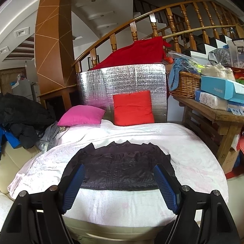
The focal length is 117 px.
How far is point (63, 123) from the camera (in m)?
0.933
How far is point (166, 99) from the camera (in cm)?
117.2
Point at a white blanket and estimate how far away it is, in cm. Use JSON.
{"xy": [191, 160], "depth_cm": 52.5}
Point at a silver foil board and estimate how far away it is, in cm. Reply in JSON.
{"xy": [135, 81], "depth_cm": 116.0}
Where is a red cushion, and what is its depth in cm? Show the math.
Position in the image: (133, 107)
Edge pixels: (114, 111), (151, 106)
Span in the image = sqrt((151 - 114)^2 + (111 - 106)^2) = 37 px
Actual span: about 39.5 cm
Depth = focal length * actual span / span in the image = 117 * 39.5 / 37 = 124.9 cm
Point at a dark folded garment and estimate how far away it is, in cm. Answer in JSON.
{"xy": [120, 168], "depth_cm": 48.2}
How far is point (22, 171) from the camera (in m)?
0.573
